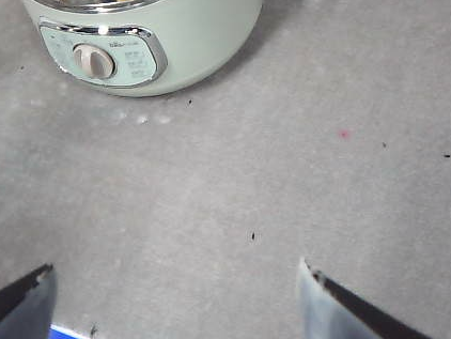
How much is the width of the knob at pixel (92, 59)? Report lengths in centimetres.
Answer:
3.8 centimetres
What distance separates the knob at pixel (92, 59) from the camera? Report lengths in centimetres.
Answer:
43.4 centimetres
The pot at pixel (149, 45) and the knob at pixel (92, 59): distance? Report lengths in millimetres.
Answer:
54 millimetres
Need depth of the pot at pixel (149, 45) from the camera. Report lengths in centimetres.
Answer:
42.2 centimetres
